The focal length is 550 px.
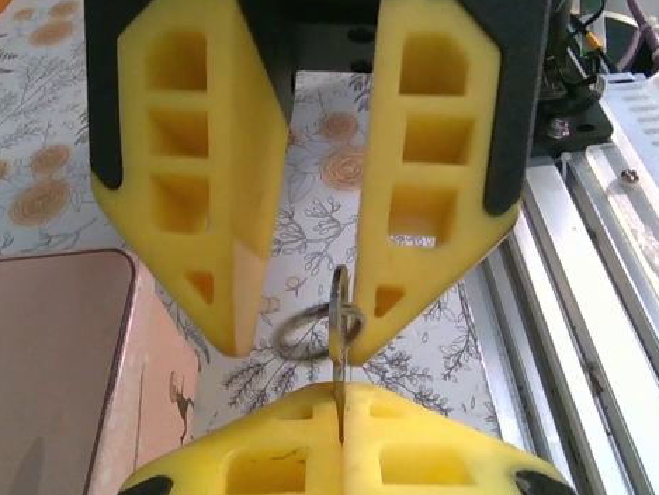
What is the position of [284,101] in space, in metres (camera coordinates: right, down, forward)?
(-0.011, -0.036, 0.135)

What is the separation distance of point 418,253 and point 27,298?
0.554ft

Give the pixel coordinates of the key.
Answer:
[342,333]

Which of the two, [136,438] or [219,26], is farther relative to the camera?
[136,438]

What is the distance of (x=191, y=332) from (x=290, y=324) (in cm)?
5.2

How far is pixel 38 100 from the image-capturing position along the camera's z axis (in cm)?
42.3

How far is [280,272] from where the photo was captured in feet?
0.992

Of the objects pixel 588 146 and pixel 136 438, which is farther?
pixel 588 146

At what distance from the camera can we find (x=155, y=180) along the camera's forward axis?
0.094m

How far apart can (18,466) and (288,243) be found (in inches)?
6.91

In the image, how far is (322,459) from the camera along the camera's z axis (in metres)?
0.069

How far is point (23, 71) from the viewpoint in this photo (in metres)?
0.450

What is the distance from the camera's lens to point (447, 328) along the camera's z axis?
10.68 inches

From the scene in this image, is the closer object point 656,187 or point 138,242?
point 138,242

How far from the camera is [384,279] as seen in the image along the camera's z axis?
0.092 meters

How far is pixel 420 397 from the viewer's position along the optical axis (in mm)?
252

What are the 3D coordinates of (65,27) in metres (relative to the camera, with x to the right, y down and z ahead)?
(-0.242, -0.201, 0.487)

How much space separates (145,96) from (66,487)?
0.416ft
